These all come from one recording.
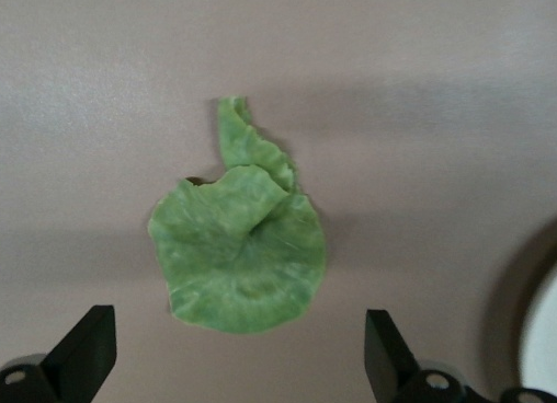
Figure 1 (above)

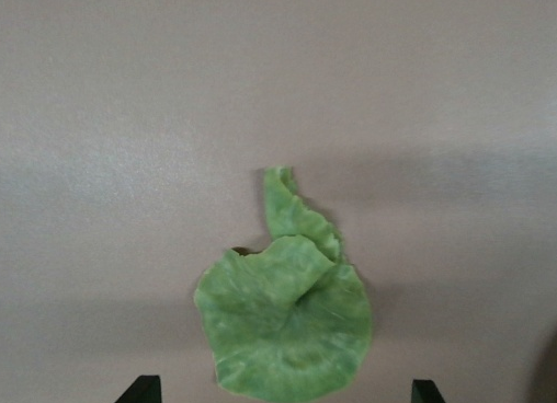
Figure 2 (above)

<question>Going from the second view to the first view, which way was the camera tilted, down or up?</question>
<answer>Down.</answer>
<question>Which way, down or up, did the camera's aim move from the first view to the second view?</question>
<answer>Up.</answer>
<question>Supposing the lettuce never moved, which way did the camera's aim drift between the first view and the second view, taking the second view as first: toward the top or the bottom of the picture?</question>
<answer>The bottom.</answer>
